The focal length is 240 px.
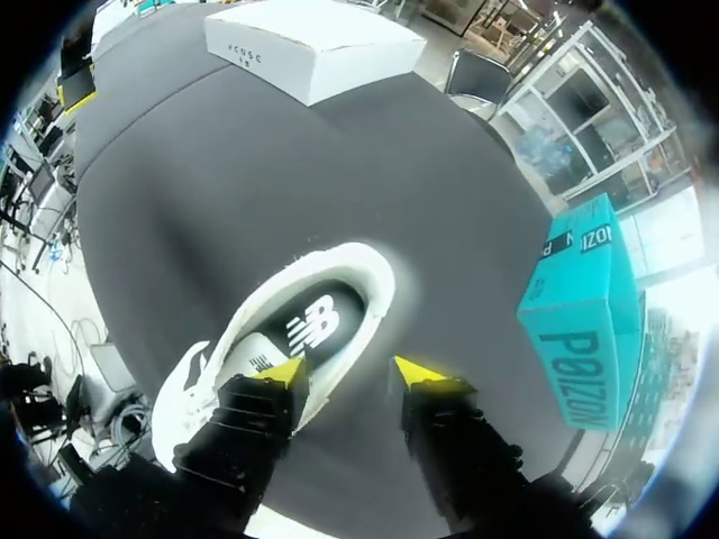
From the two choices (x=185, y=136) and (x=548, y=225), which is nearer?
(x=185, y=136)

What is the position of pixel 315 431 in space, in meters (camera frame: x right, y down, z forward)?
(-0.038, 0.167, 0.206)

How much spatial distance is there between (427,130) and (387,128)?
2.99 inches

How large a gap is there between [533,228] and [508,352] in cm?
23.5

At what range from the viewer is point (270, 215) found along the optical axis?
0.24 m

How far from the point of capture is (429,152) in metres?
0.31

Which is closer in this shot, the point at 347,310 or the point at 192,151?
the point at 347,310

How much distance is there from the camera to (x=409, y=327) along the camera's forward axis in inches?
9.89

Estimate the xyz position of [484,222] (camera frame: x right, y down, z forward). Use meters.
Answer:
(0.198, -0.074, 0.309)

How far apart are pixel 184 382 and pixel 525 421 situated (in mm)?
496

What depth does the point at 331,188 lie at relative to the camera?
265 mm

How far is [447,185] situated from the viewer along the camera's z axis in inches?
12.07

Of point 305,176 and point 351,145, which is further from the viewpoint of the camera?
point 351,145

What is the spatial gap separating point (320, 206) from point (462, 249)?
0.19 meters

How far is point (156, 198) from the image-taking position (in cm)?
21.5

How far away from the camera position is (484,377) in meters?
0.26

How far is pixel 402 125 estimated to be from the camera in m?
0.32
